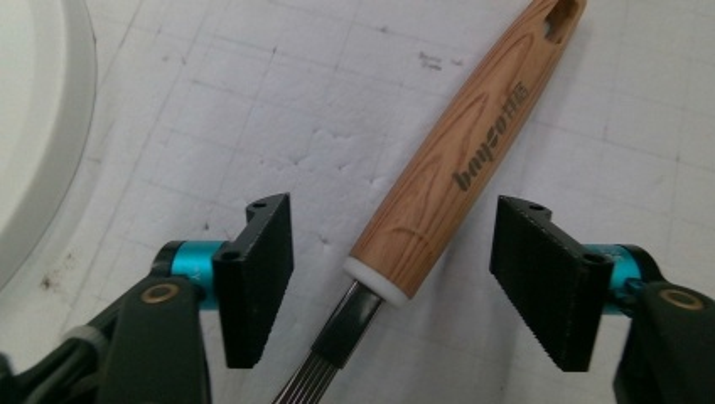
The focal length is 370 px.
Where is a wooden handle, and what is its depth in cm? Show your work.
Location: (459, 165)
Opposite edges: (440, 120), (502, 160)
Apparent size = sqrt((502 - 440)^2 + (160 - 120)^2) = 74 px
True size: about 2.1 cm
Depth = focal length * true size / apparent size = 370 * 2.1 / 74 = 10.5 cm
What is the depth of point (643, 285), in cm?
6.7
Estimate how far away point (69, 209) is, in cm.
12.1
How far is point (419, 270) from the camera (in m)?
0.094
